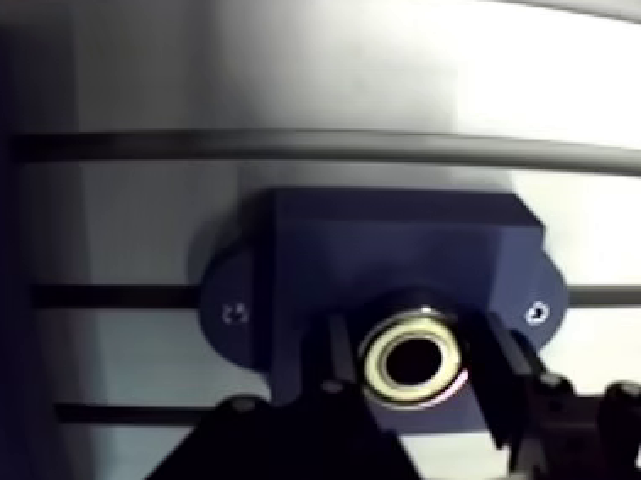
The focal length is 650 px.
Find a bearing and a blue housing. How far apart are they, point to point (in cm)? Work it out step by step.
Bearing: pixel (413, 364), depth ≈ 17.9 cm
Blue housing: pixel (399, 239), depth ≈ 16.9 cm
Offset in the image plane ≈ 3.5 cm
Depth offset = 17.9 − 16.9 = 1.0 cm
Total distance = √(offset in the image plane² + depth offset²) = √(3.5² + 1.0²) = 3.6 cm
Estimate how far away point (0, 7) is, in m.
0.15
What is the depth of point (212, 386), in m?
0.22
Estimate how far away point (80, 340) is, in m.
0.21
